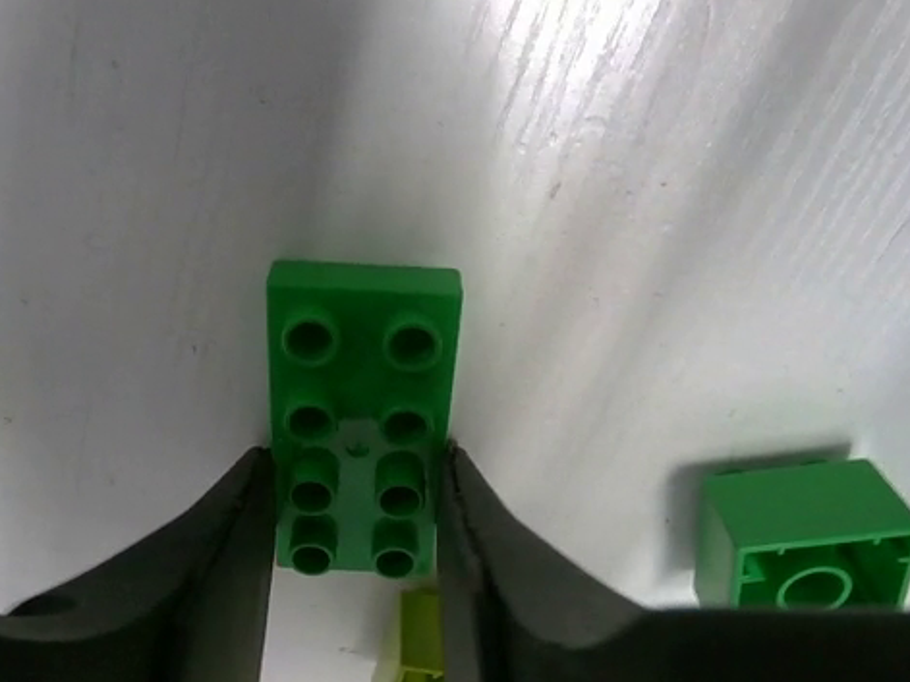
<question>In the wrist camera image, does the green brick at pixel (362, 337) need to be moved right or left to be at the small dark green lego at pixel (804, 536)? Format: JSON</question>
<answer>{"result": "right"}</answer>
<question>Would a 2 cm gap between the fingers be wide enough for the green brick at pixel (362, 337)? Format: JSON</question>
<answer>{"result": false}</answer>
<question>Looking at the picture, is the small dark green lego at pixel (804, 536) down or up from the green brick at pixel (362, 337)? Just say which. Format: JSON</question>
<answer>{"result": "down"}</answer>
